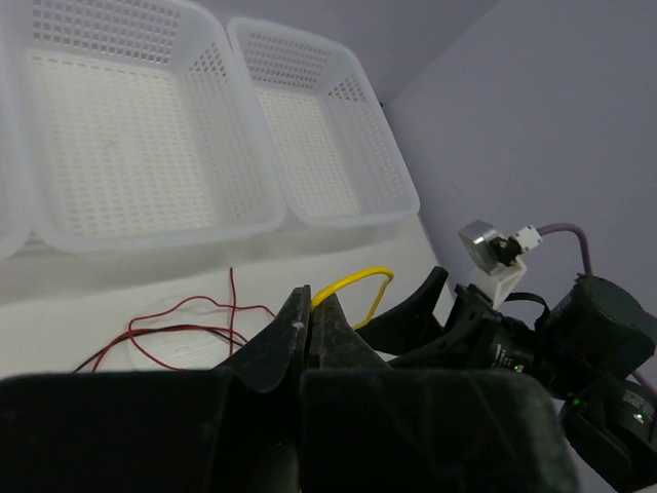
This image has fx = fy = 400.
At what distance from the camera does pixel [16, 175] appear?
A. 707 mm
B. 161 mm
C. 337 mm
C
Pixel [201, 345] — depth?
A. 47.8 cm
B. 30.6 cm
A
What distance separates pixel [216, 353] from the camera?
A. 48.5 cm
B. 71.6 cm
A
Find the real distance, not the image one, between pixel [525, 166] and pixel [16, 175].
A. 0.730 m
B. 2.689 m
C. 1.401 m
A
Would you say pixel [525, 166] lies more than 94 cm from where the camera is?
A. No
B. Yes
A
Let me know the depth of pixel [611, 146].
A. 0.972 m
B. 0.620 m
B
